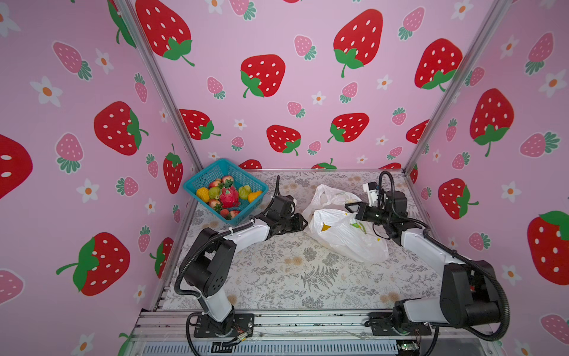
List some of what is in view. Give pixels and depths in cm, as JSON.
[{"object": "aluminium base rail frame", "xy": [353, 333], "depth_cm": 74.5}, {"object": "small red fake strawberry", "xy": [216, 204], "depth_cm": 102.4}, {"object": "yellow fake lemon", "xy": [203, 192], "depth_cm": 106.7}, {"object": "red fake apple", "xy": [214, 184], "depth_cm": 111.0}]
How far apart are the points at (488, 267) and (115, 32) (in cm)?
119.0
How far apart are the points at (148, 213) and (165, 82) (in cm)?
53.5
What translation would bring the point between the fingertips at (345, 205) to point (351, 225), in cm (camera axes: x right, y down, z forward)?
0.8, 6.9, -6.3
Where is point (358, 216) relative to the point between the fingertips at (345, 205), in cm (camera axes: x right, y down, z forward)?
2.4, 3.1, -8.9
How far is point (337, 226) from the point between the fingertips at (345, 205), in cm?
12.4
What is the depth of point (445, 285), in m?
0.461
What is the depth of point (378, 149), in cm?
117.7
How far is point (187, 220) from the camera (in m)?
1.081
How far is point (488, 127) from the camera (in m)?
0.750
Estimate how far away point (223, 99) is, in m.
0.955
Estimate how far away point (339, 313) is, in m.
0.790
